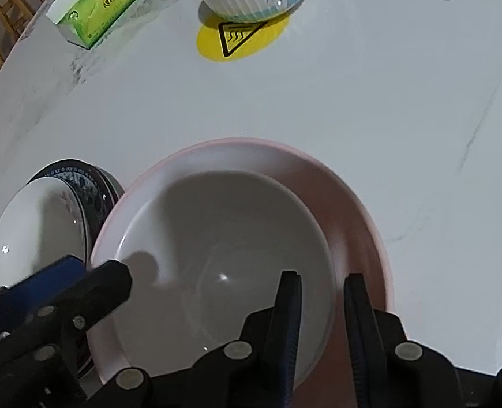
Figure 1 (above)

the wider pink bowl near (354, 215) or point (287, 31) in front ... The wider pink bowl near (354, 215)
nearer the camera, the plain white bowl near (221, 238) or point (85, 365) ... The plain white bowl near (221, 238)
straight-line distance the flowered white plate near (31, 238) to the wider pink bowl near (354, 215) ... 320 millimetres
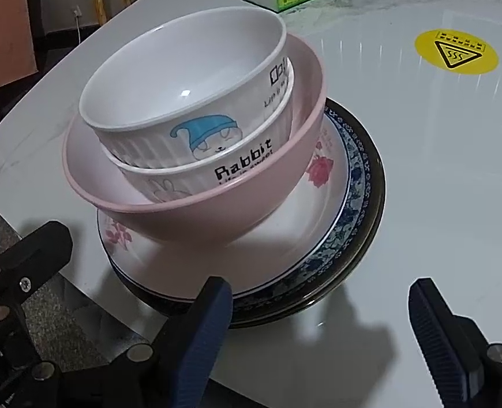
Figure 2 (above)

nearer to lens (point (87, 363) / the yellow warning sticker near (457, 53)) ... The yellow warning sticker near (457, 53)
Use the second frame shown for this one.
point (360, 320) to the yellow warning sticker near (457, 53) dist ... 307 millimetres
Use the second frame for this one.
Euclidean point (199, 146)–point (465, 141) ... 217 millimetres
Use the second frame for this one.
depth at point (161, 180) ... 161 millimetres
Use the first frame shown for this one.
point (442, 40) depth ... 237 millimetres
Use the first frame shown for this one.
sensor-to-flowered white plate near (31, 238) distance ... 309 millimetres
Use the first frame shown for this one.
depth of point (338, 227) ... 137 millimetres
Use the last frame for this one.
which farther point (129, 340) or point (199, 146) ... Point (129, 340)
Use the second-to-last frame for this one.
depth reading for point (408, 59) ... 243 millimetres
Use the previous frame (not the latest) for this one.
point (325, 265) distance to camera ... 139 millimetres
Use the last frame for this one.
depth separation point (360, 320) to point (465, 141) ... 52 millimetres
